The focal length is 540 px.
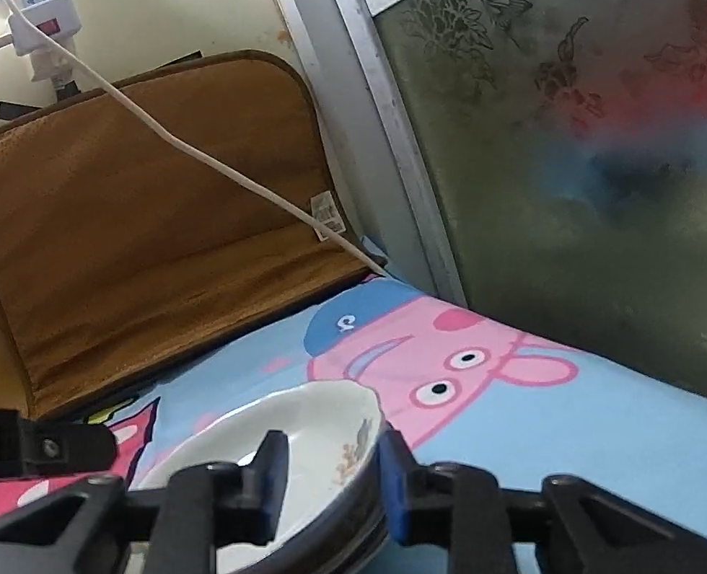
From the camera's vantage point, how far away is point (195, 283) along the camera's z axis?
53.1 cm

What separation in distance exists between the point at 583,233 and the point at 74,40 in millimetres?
515

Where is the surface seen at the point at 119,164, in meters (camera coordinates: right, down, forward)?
(-0.226, -0.122, 0.480)

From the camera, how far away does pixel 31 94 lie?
45.1 centimetres

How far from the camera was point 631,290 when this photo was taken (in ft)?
1.250

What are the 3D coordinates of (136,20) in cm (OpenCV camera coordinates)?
(-22.3, -28.4, 48.5)

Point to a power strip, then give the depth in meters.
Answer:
(45, 8), 0.388 meters

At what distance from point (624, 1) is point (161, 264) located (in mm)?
461

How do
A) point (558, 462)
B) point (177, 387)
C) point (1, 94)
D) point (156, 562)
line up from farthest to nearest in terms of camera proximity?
1. point (1, 94)
2. point (177, 387)
3. point (558, 462)
4. point (156, 562)

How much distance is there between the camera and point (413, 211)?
0.591m

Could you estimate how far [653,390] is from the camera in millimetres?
205

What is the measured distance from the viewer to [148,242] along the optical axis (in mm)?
506

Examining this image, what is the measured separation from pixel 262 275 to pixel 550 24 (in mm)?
358

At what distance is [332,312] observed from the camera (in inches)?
16.11

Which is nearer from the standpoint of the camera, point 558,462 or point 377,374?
point 558,462

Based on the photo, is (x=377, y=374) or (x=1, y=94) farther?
(x=1, y=94)

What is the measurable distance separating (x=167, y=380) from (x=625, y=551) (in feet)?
1.328

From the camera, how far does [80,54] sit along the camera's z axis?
463mm
